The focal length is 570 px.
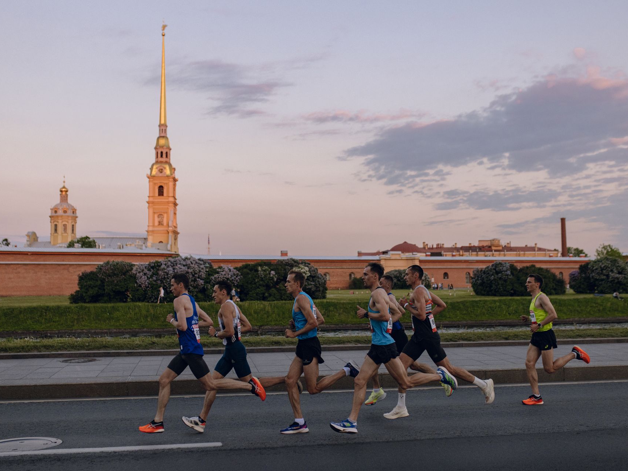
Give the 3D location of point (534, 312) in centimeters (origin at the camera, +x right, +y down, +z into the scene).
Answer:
(343, 121, 894)

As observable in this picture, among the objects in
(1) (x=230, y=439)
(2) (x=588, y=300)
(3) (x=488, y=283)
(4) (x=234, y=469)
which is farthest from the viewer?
(3) (x=488, y=283)

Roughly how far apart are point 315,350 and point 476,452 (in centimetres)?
223

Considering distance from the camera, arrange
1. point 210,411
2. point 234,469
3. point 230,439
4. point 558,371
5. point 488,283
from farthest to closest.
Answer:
point 488,283 → point 558,371 → point 210,411 → point 230,439 → point 234,469

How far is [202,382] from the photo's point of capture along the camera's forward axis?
23.7 feet

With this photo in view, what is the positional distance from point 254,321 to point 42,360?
16767mm

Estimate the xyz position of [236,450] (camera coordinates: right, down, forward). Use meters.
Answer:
(-0.87, 2.40, 6.38)

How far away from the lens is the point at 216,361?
1283 centimetres

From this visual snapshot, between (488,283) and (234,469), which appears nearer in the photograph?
(234,469)

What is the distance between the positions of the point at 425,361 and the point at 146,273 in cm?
2629

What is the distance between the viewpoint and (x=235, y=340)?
24.4 feet

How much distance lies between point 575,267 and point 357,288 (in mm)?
26043

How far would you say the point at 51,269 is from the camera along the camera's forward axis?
161 feet

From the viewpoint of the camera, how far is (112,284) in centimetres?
3609

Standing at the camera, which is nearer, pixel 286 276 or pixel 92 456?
pixel 92 456

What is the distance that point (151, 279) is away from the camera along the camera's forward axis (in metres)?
35.5

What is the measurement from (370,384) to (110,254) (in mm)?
44915

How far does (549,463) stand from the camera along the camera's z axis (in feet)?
19.2

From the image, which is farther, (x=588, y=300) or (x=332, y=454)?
(x=588, y=300)

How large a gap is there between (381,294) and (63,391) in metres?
5.83

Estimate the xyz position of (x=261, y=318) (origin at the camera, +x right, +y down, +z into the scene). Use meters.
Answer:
(-2.73, 4.29, 29.75)

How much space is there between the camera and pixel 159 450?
6.39 metres

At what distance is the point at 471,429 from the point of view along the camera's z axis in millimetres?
7266
